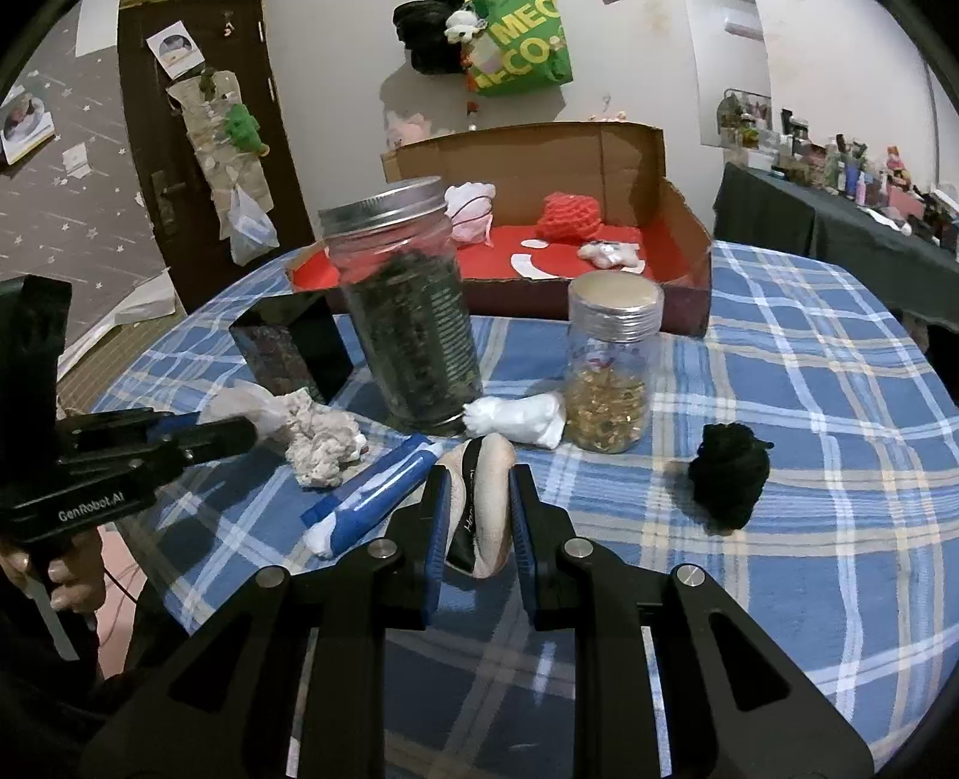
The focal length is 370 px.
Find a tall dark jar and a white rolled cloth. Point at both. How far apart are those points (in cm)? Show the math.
Tall dark jar: at (407, 312), depth ~ 15.3 cm
White rolled cloth: at (519, 419), depth ~ 17.1 cm
Offset across the image ~ 6.8 cm
Depth offset = 17.1 - 15.3 = 1.8 cm
Straight-line distance = sqrt(offset across the image**2 + depth offset**2) = sqrt(6.8**2 + 1.8**2) = 7.0 cm
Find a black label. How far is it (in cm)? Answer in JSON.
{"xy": [467, 500], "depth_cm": 11.6}
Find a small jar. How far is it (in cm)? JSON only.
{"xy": [611, 364], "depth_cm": 14.3}
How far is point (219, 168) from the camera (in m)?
1.012
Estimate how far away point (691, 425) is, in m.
0.172
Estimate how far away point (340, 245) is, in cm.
13.5
